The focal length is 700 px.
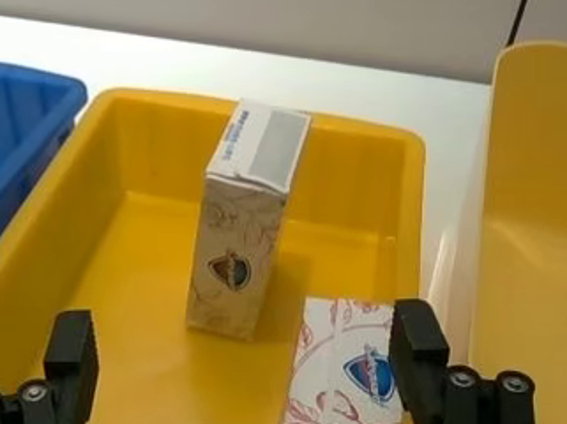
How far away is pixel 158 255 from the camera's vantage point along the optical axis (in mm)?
371

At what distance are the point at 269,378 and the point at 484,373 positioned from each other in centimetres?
10.3

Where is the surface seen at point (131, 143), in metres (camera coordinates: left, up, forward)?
(0.085, 0.038, 0.385)

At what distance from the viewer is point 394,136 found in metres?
0.36

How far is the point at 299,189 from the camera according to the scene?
15.39 inches

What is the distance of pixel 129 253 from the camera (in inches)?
14.57

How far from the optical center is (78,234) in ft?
1.13

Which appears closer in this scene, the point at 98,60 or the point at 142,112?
the point at 142,112

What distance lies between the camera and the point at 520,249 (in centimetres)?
40.3

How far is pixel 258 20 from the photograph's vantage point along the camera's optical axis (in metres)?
0.54

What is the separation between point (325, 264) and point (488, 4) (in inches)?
9.62

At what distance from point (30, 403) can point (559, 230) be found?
1.121 ft

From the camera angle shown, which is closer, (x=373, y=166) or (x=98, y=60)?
(x=373, y=166)

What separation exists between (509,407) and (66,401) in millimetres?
96

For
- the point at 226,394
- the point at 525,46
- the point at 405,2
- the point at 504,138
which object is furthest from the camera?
the point at 405,2

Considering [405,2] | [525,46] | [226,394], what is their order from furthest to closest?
[405,2] > [525,46] > [226,394]

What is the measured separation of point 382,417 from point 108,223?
0.769 feet

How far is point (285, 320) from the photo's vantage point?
0.34 m

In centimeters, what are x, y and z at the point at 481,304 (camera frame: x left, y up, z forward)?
(-10.2, -4.8, 36.9)

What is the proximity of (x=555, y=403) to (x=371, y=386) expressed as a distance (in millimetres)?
166

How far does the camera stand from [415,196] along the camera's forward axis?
326mm

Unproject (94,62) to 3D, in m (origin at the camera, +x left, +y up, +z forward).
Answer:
(0.146, 0.115, 0.529)

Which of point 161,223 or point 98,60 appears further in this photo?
point 98,60
